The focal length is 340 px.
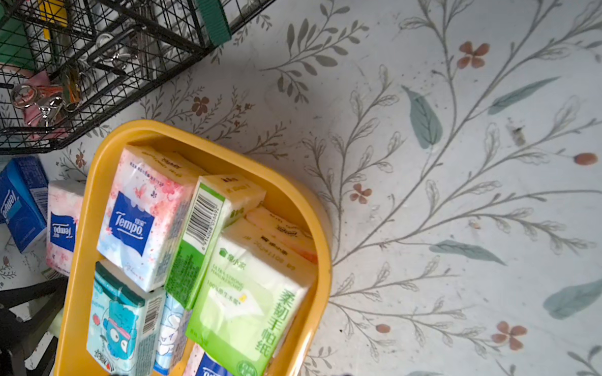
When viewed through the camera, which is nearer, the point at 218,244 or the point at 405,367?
the point at 218,244

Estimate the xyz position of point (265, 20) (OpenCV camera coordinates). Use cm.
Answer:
(-2.6, -10.7, 23.5)

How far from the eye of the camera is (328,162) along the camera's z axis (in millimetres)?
233

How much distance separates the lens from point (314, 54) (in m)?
0.229

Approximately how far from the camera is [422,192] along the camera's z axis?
22.0 cm

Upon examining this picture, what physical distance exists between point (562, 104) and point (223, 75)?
19.4cm

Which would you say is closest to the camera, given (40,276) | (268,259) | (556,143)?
(268,259)

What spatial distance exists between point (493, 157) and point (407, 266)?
7.3cm

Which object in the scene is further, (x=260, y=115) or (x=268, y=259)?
(x=260, y=115)

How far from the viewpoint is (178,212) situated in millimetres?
195

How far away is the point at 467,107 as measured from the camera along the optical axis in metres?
0.211

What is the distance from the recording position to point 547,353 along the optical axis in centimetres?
21.1

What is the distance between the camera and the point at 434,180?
218 mm

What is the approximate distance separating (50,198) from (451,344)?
1.061 ft

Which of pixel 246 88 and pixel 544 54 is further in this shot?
pixel 246 88

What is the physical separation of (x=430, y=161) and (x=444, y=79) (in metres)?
0.043

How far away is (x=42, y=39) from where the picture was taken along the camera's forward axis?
0.287 m

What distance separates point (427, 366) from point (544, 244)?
0.301ft

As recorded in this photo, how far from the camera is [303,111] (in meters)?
0.234

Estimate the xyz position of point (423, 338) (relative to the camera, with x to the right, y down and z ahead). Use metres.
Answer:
(0.072, 0.086, 0.227)

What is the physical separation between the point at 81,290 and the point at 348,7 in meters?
0.250

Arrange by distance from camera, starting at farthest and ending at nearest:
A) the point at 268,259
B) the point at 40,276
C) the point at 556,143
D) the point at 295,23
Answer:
1. the point at 40,276
2. the point at 295,23
3. the point at 556,143
4. the point at 268,259

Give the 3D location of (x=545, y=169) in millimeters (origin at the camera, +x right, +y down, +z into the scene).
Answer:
(121, -8, 204)
